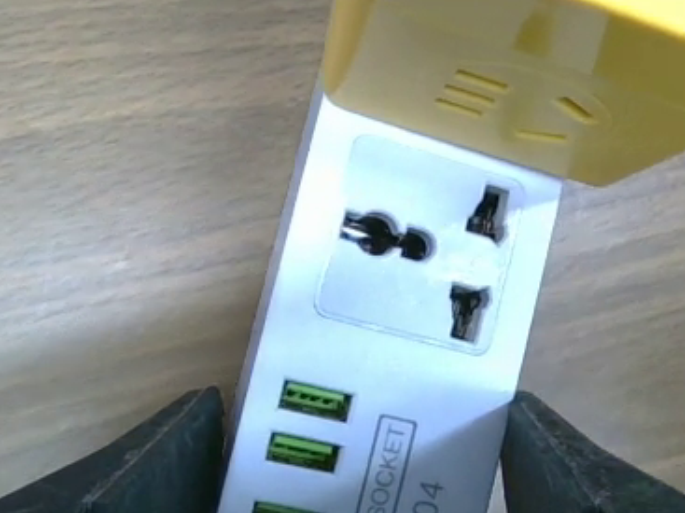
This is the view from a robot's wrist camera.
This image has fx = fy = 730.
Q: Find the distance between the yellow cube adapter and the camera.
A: 7.8 centimeters
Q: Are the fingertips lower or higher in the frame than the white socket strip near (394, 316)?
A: Lower
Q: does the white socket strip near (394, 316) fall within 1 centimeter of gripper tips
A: No
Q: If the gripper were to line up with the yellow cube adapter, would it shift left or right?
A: Right
